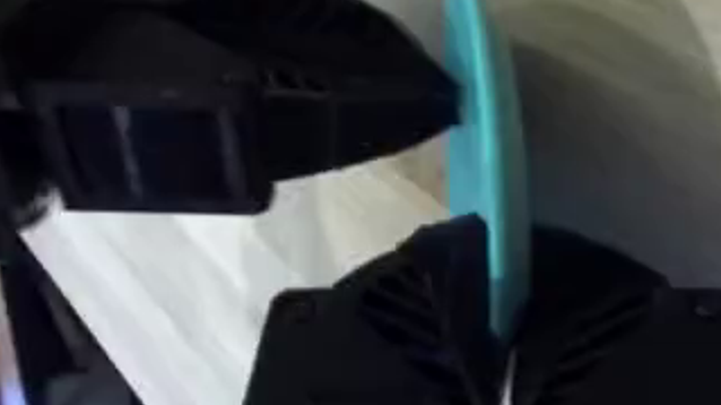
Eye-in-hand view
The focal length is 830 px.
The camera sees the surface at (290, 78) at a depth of 8.5 inches.
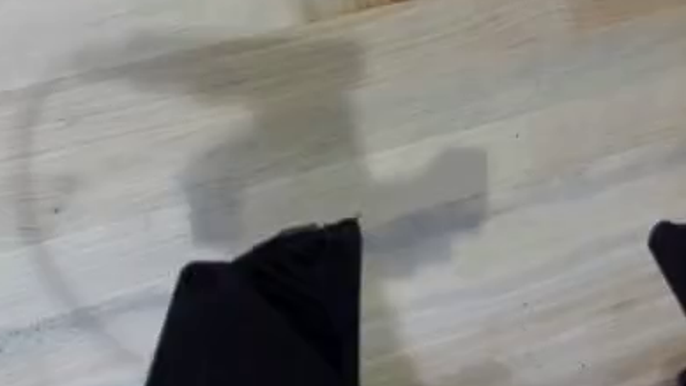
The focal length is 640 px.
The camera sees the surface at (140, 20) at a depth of 15.4 inches.
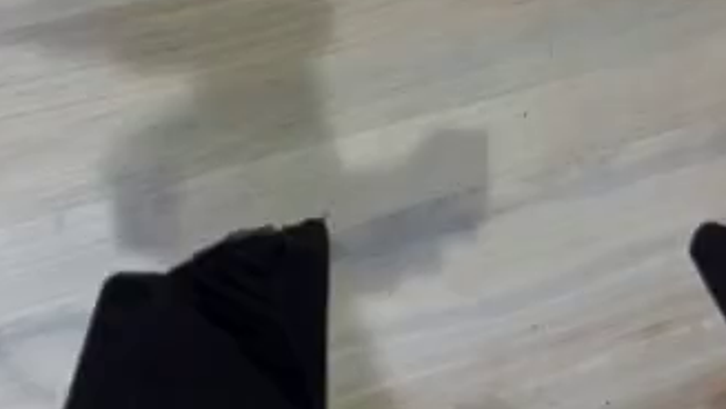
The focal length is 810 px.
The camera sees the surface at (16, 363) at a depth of 15.9 inches.
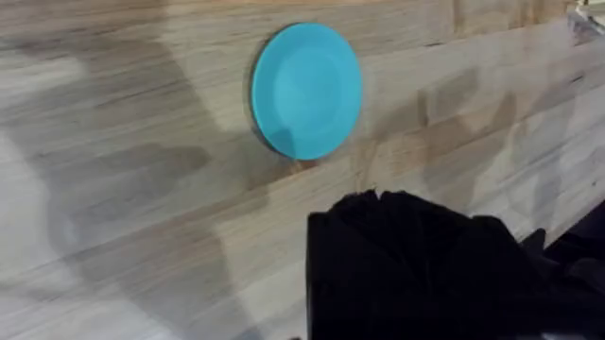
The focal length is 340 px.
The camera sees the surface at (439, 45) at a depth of 15.2 inches.
